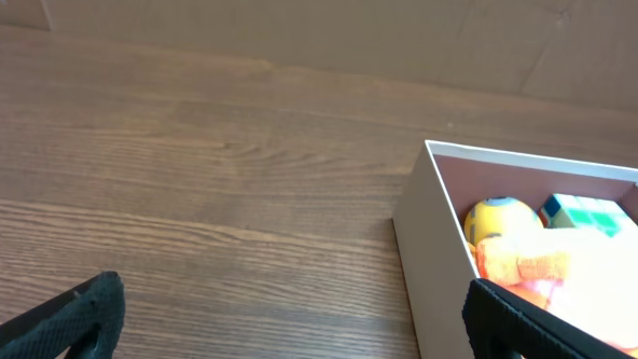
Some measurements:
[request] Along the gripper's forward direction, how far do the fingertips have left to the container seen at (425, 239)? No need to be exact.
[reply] 13 centimeters
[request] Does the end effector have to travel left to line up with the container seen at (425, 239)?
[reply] no
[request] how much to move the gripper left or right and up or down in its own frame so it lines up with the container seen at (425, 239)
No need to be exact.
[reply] 9 centimeters to the right and 9 centimeters down
